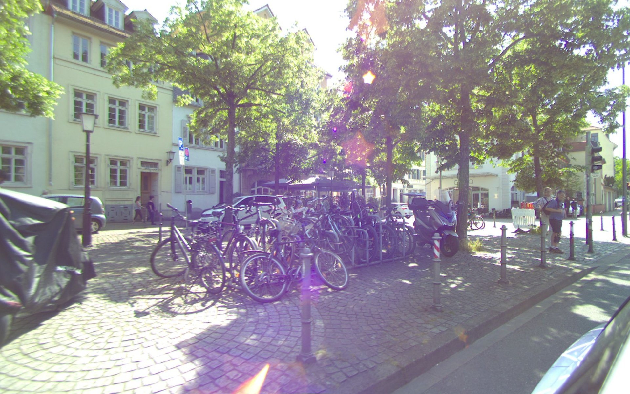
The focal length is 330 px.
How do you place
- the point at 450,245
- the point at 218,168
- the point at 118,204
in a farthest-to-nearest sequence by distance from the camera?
the point at 218,168
the point at 118,204
the point at 450,245

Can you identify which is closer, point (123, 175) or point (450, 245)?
point (450, 245)

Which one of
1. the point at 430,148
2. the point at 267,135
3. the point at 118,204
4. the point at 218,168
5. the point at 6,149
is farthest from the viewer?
the point at 218,168

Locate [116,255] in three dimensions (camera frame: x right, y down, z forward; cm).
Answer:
(-410, 127, 689)

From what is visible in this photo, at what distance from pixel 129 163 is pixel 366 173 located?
623 inches

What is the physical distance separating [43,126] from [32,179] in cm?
269

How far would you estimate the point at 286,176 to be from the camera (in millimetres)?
20997

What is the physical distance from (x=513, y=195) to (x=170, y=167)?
31.0 meters

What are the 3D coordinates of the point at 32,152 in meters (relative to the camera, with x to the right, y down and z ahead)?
(-13.95, -1.97, 16.35)

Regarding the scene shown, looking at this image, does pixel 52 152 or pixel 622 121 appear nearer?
pixel 622 121

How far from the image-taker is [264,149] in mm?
20907

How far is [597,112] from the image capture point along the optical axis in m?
11.5

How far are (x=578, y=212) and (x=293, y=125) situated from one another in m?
32.1

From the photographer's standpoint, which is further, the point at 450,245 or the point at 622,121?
the point at 622,121

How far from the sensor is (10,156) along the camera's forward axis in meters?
15.8

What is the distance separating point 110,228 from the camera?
15566mm

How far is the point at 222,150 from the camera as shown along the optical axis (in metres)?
24.9

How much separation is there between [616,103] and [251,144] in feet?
59.3

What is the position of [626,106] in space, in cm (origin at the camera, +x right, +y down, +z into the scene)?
(1125, -297, 1161)

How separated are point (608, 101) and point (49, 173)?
982 inches

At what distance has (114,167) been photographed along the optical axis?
1928 cm

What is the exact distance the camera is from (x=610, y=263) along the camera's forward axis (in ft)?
24.2

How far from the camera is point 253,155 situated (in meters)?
19.4
